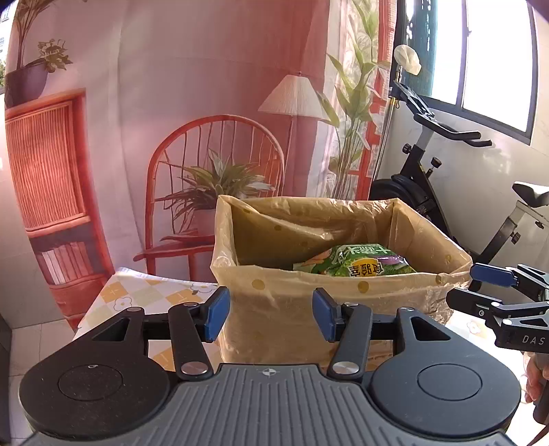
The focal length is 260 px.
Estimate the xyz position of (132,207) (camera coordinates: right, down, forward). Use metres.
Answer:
(-0.332, -0.059, 0.555)

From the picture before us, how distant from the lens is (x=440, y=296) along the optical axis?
0.224 meters

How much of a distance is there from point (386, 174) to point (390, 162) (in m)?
0.084

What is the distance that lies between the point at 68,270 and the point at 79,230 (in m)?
0.121

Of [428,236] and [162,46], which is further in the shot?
[162,46]

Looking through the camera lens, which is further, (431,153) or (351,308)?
(431,153)

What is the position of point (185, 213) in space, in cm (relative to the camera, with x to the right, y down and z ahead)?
(-22.2, -4.9, 64.9)

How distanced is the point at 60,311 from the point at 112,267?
24.1 centimetres

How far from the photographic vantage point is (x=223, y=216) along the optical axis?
12.01 inches

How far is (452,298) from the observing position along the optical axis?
0.574 feet

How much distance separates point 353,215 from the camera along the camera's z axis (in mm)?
391

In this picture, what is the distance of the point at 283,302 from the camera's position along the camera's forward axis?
0.204 meters

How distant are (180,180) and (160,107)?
0.189 metres

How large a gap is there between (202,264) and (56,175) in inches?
19.13

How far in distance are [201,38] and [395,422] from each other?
0.654m

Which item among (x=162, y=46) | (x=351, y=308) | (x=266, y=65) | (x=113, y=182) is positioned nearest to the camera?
(x=351, y=308)

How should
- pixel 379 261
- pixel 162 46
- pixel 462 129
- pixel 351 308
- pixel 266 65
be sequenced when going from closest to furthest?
1. pixel 351 308
2. pixel 379 261
3. pixel 162 46
4. pixel 266 65
5. pixel 462 129

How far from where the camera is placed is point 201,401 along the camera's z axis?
48mm

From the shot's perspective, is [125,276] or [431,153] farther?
[431,153]

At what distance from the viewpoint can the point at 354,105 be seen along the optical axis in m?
0.802

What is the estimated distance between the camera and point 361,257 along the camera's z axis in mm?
288

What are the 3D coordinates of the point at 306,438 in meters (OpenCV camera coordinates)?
(0.007, 0.041, 0.038)

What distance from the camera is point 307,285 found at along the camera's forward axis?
0.657 feet
